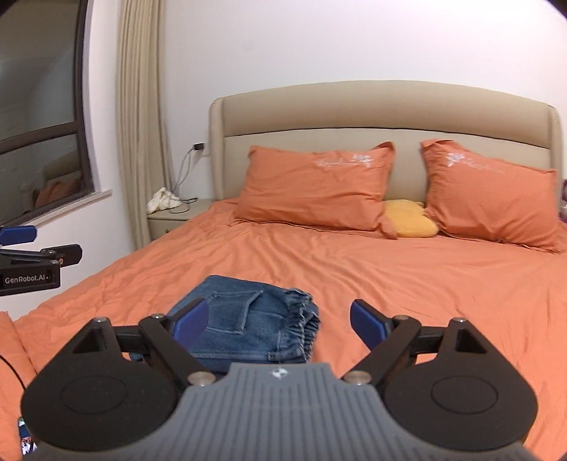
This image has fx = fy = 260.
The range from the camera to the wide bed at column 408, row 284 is 600 millimeters.
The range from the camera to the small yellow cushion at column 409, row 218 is 885 millimeters.
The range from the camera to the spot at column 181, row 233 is 1068 millimeters.
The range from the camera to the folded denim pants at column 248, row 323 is 446 millimeters.
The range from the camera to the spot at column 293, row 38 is 1122 millimeters.
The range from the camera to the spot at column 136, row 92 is 1292 millimeters.
